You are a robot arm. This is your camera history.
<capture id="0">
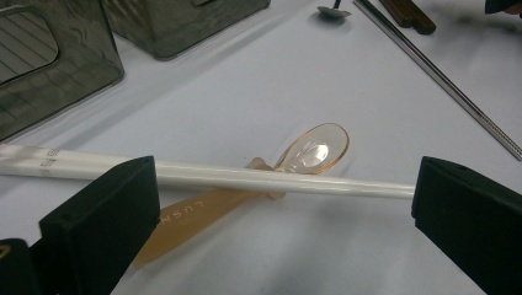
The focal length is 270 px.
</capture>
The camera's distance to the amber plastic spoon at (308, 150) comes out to 17 cm.
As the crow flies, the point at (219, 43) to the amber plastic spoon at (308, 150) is 13 cm.
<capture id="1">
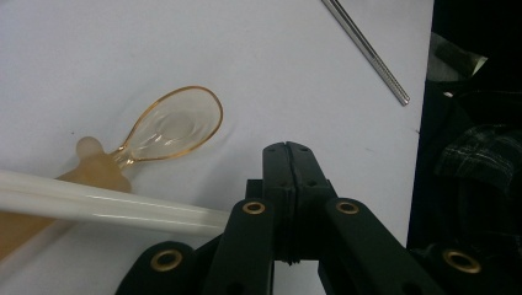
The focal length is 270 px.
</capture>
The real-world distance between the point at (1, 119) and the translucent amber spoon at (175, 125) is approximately 7 cm.
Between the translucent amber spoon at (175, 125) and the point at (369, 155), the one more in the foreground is the translucent amber spoon at (175, 125).
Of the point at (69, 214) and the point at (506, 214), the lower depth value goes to the point at (69, 214).
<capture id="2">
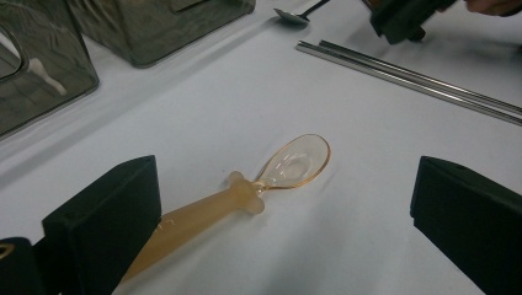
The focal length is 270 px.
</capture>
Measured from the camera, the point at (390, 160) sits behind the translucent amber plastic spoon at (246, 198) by 4 cm.
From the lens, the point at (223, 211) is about 14 cm away.
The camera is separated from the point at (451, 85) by 25 cm.
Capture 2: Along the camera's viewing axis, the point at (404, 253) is 14 cm out.
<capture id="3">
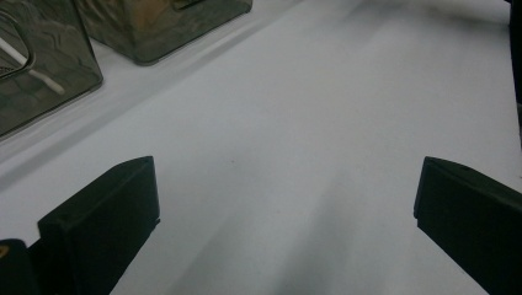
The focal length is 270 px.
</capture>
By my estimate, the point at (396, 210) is 15 cm from the camera.
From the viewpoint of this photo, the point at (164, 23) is 20 cm away.
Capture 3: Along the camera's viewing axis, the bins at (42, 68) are 15 cm out.
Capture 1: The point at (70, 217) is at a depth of 8 cm.
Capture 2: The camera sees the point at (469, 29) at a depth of 33 cm.
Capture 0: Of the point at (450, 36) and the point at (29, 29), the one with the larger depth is the point at (450, 36).
